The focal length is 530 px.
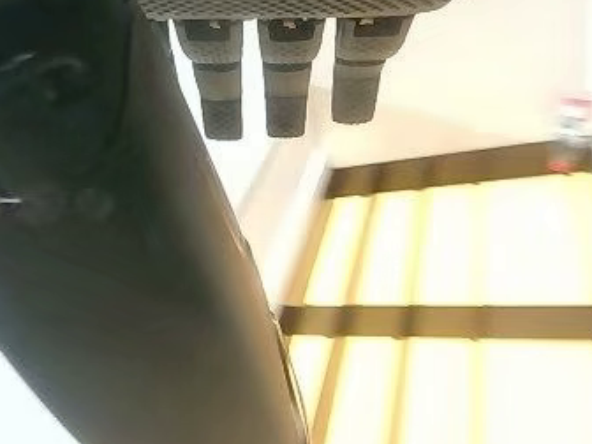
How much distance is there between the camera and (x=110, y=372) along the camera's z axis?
0.213ft

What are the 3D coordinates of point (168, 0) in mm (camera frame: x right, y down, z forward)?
(-20, -34, 81)

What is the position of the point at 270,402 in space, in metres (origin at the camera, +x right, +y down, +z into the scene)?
(-0.004, 0.027, 0.079)

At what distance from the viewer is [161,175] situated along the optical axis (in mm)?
54

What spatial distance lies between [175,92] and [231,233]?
1.9 cm

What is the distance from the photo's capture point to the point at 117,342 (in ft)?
0.206

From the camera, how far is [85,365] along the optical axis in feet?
0.207

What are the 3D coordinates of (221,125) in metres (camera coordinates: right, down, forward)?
(-0.025, -0.032, 0.176)

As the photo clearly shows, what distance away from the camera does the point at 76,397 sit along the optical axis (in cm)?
6.5

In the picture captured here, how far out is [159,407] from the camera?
0.070 m

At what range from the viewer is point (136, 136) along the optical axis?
0.051 metres

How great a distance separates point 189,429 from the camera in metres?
0.074

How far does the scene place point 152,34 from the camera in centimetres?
5.3
